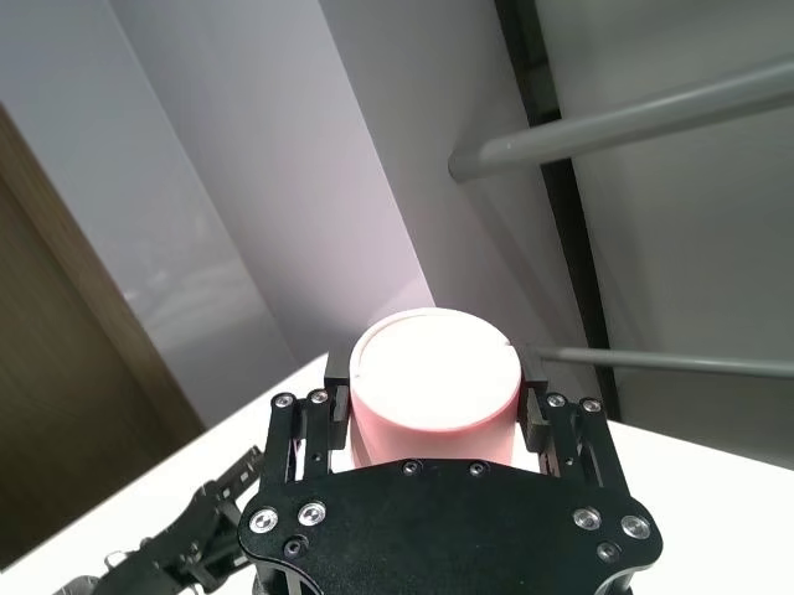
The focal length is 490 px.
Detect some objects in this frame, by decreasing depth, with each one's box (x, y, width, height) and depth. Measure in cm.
1. grey metal pipe: [535, 347, 259, 32]; 70.1 cm
2. grey metal pipe: [449, 56, 345, 125]; 45.4 cm

